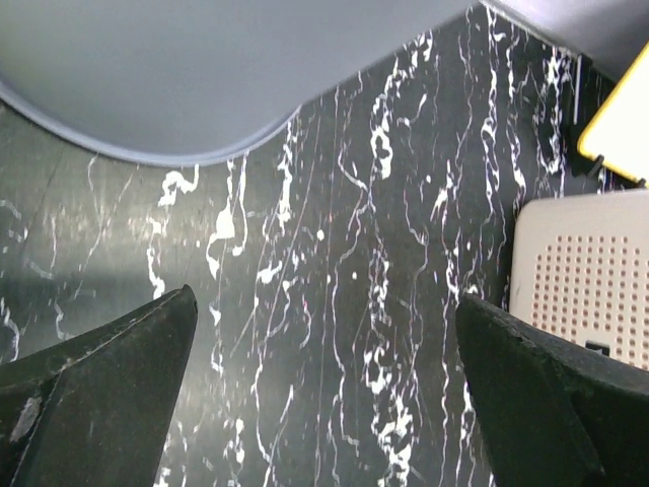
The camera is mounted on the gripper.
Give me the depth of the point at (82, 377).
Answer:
Roughly 8.3 cm
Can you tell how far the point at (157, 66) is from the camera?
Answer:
Roughly 17.6 cm
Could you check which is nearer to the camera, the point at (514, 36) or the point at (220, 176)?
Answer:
The point at (220, 176)
